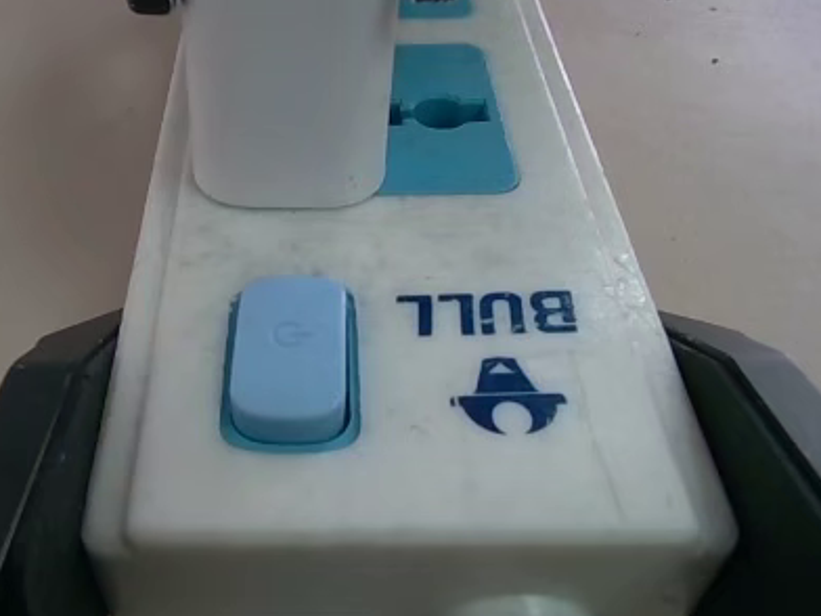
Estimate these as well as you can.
**How far off is the blue switch at [287, 363] from whoever took this picture (m)? Reply in plain English.**
The camera is 0.081 meters from the blue switch at [287, 363].

**Before I do anything, I need to know how wide the blue switch at [287, 363] is. Use m. Reply in plain English.**
It measures about 0.012 meters.

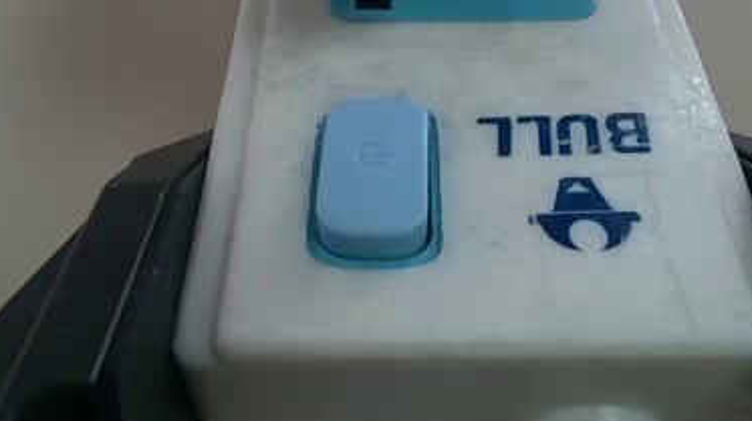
**How far off is the strip at [478, 218] from whoever took this picture (m)? Reply in plain English.**
The camera is 0.078 meters from the strip at [478, 218].

**Before I do anything, I need to know how wide the switch at [376, 184] is. Use m. Reply in plain English.**
It measures about 0.012 meters.

